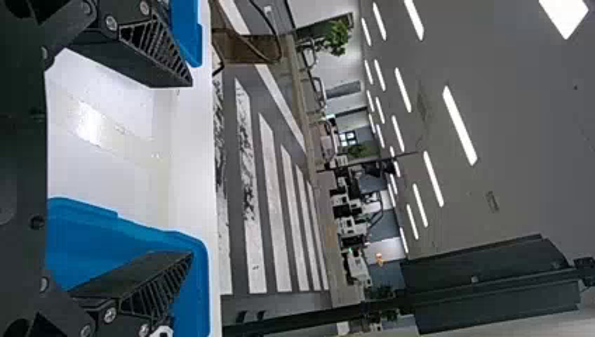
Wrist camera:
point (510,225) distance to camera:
3.64 metres
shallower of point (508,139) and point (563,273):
point (563,273)
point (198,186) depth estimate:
0.58 metres
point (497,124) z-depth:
3.42 metres
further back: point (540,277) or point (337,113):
point (337,113)
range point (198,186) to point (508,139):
3.61 metres
